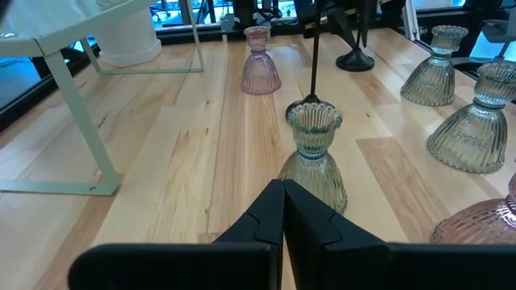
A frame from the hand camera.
How far into the scene is the black holder at 353,61, counting from the camera? (in cm) Spell it out.
forty-seven centimetres
How long is the black holder at 353,61, as best you can tell? (in cm) Spell it out.
seven centimetres
